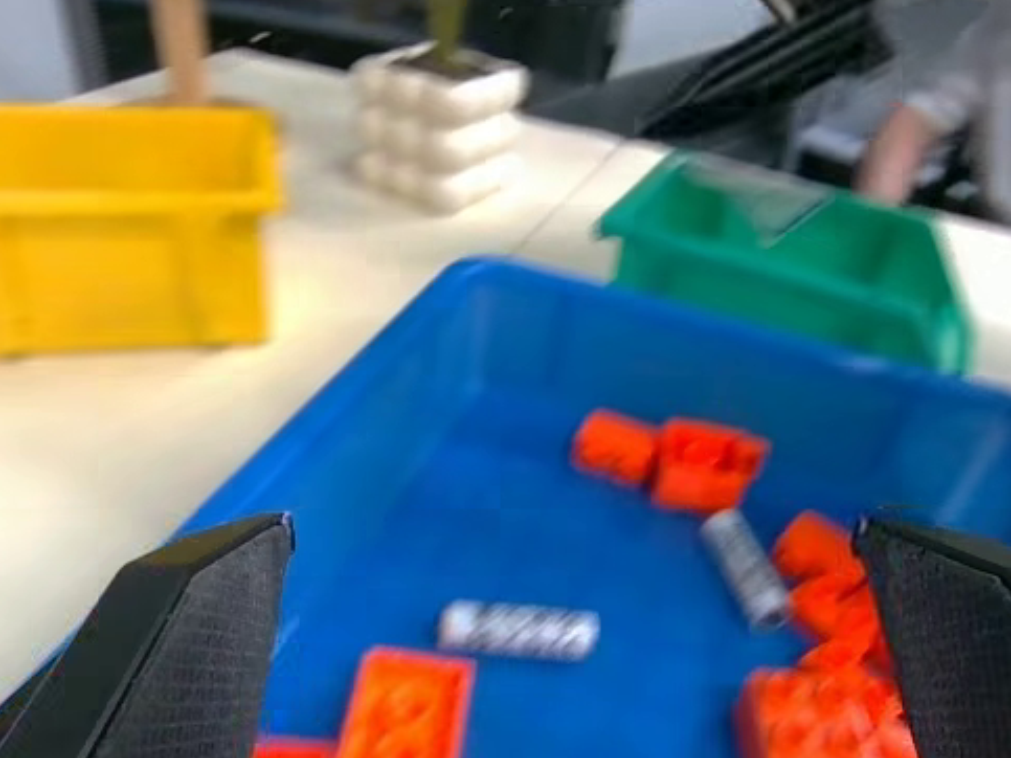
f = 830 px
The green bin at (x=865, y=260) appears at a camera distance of 42.7 cm.
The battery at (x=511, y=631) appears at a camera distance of 24.6 cm.
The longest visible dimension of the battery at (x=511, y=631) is 4.8 cm.
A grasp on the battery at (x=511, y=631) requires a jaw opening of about 1.5 cm.
